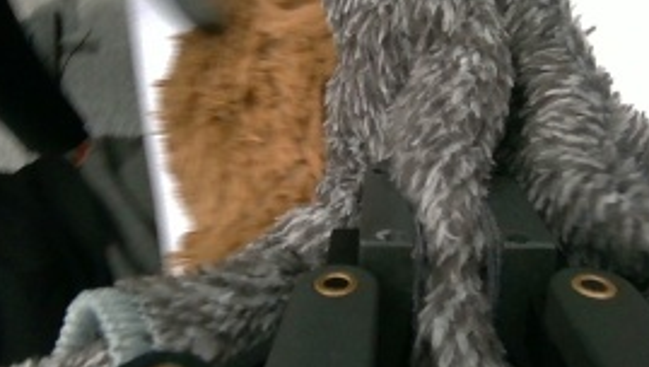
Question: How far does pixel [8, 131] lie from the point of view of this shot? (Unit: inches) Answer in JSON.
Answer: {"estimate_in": 20.3}

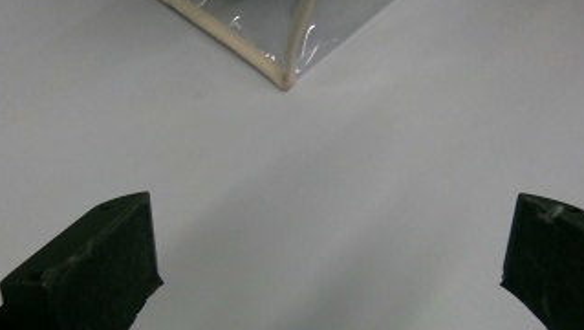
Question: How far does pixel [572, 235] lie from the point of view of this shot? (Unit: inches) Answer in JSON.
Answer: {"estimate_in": 2.6}

